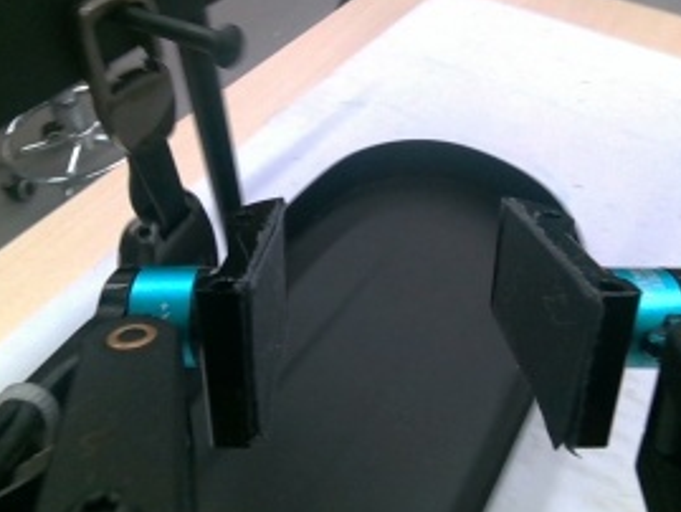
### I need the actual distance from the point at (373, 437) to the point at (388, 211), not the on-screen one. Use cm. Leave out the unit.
13.7

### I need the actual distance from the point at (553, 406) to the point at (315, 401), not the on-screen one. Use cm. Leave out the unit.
18.1

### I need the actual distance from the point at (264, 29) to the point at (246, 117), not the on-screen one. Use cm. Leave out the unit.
139.8

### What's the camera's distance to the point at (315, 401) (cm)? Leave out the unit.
25.8

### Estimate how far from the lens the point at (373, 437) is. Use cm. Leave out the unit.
24.8

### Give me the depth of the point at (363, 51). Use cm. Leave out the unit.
46.7

